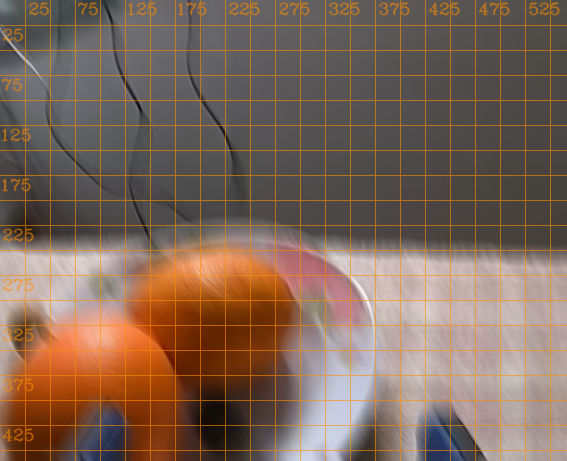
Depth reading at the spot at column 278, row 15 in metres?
0.494 metres
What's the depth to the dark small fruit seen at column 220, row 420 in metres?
0.190 metres
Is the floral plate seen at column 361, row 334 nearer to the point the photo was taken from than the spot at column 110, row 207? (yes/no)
yes
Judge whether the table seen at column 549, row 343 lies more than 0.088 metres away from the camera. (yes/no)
yes
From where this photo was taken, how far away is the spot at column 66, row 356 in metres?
0.148 metres
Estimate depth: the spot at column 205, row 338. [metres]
0.186 metres
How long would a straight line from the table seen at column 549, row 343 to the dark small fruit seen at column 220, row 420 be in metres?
0.162 metres
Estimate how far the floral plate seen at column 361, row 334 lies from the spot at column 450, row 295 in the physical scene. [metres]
0.076 metres
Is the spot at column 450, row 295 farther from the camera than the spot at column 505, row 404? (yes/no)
yes
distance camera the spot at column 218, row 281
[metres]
0.195 metres
